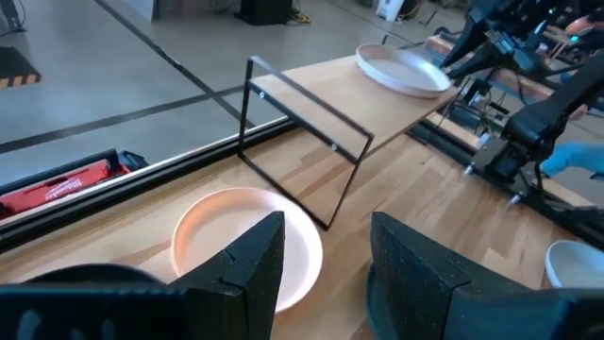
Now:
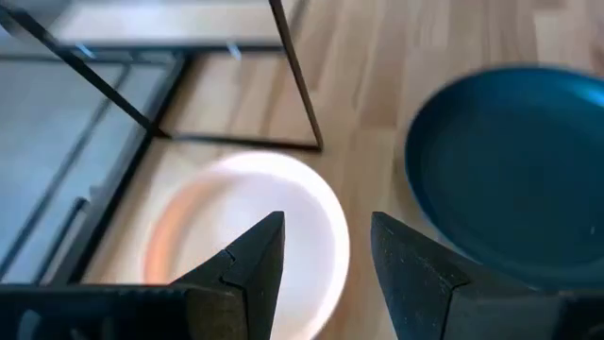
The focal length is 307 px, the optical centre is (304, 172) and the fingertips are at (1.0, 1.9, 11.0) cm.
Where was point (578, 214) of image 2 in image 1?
out of view
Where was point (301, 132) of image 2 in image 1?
[323, 211]
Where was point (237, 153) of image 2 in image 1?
[278, 194]
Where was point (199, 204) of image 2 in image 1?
[233, 207]
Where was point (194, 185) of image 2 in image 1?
[242, 193]
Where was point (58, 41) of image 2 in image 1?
[251, 79]
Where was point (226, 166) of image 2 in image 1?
[268, 196]
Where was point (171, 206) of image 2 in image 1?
[219, 195]
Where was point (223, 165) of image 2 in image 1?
[266, 194]
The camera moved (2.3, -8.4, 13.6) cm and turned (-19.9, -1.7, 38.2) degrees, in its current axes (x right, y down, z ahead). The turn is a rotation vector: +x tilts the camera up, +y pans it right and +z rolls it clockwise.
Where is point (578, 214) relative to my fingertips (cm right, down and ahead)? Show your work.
Same point in image 1: out of view, so can't triangulate
Depth by eye ≈ 23.2 cm
Right of the camera ≈ 21.1 cm
Down from the camera ≈ 3.3 cm
Offset = (right, down, depth) − fingertips = (21.1, 3.3, 23.2) − (1.0, 1.9, 11.0) = (20.1, 1.4, 12.2) cm
Between the fingers? no
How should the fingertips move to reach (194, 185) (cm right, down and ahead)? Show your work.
Same point in image 1: (242, 193)
Lens distortion: small
Without the rotation = (242, 193) rotated by (19.9, 1.7, -38.2) degrees = (242, 124)
Parallax in y = 124 − 185 = -61 px
Pixels from centre = 124 − 172 = -48 px
Depth = (focal length × move down − pixels from centre × move ahead) ÷ parallax = (307 × (-8.4) − (-48) × 13.6) ÷ (-61) = (-2578.8 − (-652.8)) ÷ (-61) = -1926 ÷ (-61) = 31.6 cm
Right of the camera = (x − centre x) × depth ÷ focal length = (194 − 304) × 31.6 ÷ 307 = -11.3 cm
Down from the camera = (y − centre y) × depth ÷ focal length = (185 − 172) × 31.6 ÷ 307 = 1.3 cm
Offset = (right, down, depth) − fingertips = (-11.3, 1.3, 31.6) − (1.0, 1.9, 11.0) = (-12.3, -0.6, 20.6) cm
Between the fingers? no
